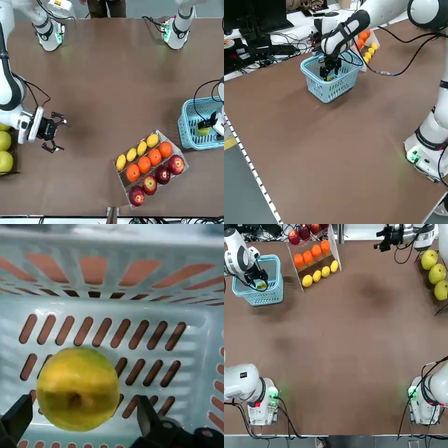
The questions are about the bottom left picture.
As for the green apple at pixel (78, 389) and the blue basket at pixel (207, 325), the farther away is the blue basket.
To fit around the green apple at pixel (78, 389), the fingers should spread 77 mm.
